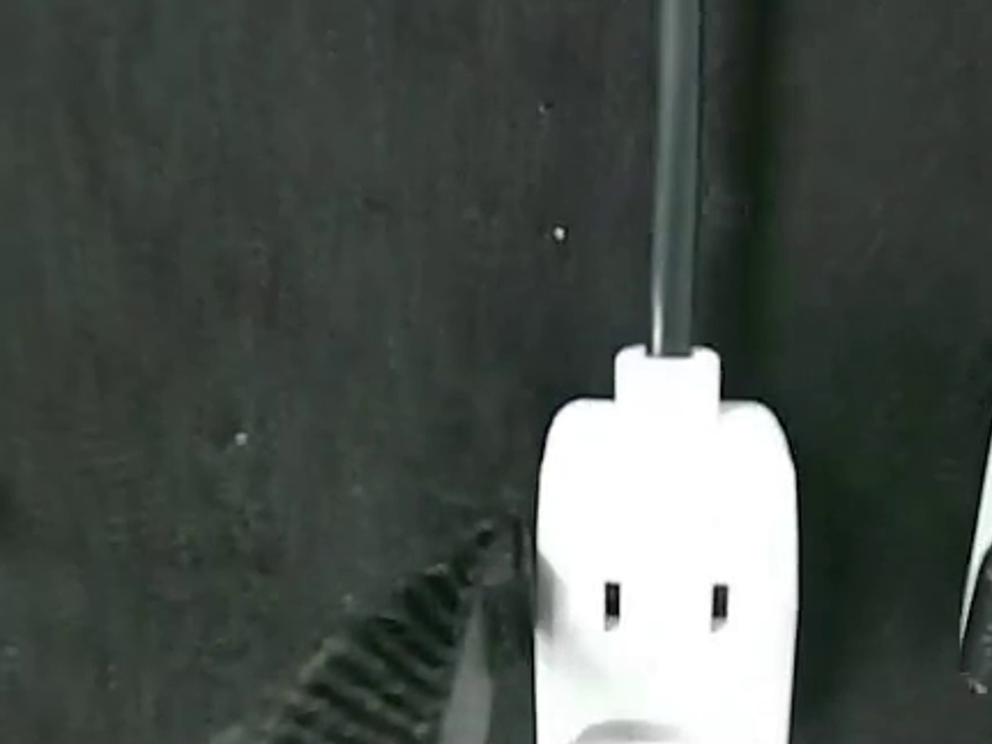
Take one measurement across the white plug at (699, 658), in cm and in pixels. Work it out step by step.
Actual span ≈ 2.7 cm
Opposite edges: (537, 658), (792, 658)
Span in the image = 792 - 537 = 255 px
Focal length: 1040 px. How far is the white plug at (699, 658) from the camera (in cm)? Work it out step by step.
Distance = focal length * actual span / span in the image = 1040 * 2.7 / 255 = 11.0 cm
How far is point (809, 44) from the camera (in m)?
0.125
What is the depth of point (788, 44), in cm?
12.5
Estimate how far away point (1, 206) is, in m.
0.131
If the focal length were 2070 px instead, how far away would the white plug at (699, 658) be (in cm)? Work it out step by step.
Distance = focal length * actual span / span in the image = 2070 * 2.7 / 255 = 21.9 cm
